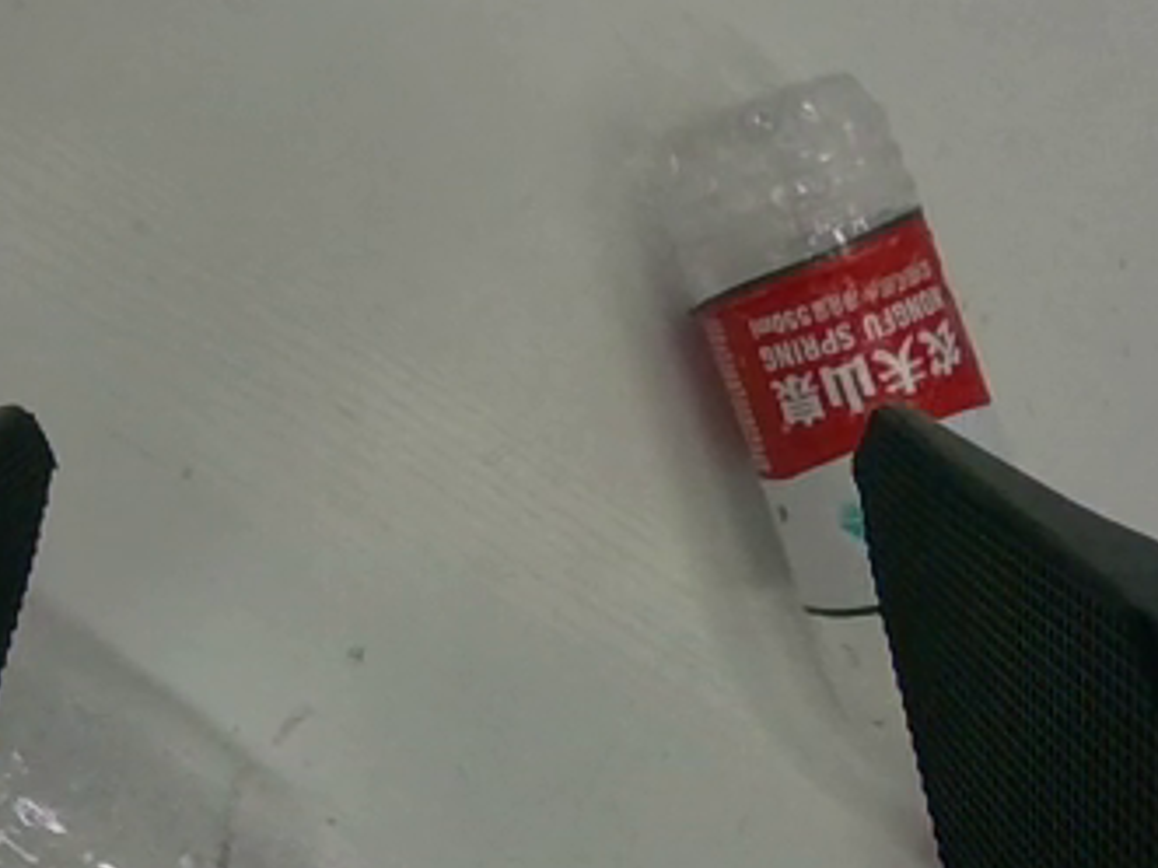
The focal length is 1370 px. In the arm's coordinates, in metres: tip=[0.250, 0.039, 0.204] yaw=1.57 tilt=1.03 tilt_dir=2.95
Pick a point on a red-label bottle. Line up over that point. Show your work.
Red-label bottle: at (820, 323)
Where the gripper would land: (225, 505)
Error right in the image ≈ 0.131 m
Error up in the image ≈ 0.042 m
Image right, in the arm's axes = (cos(yaw), sin(yaw)) = (cos(1.57), sin(1.57)) = (0.001, 1.000)
Image up, in the arm's axes = (-sin(yaw), cos(yaw)) = (-1.000, 0.001)
Move = error right × image right + error up × image up = 0.131 × (0.001, 1.000) + 0.042 × (-1.000, 0.001) = (-0.042, 0.131) m
Goal = tip + move = (0.250, 0.039) + (-0.042, 0.131) = (0.208, 0.170) m
Distance to move = √((-0.042)² + 0.131²) = 0.138 m
Lined up to begin with (within 0.02 m)? 0.138 ≥ 0.02, so no
